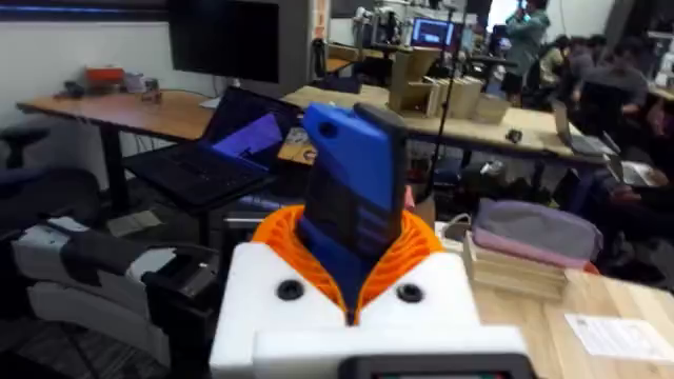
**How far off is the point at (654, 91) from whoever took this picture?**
3.54 m

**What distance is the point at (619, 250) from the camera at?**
2.01 m

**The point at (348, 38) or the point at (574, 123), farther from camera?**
the point at (348, 38)

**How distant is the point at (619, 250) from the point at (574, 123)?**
1.74 m

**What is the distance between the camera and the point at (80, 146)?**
2.01 m

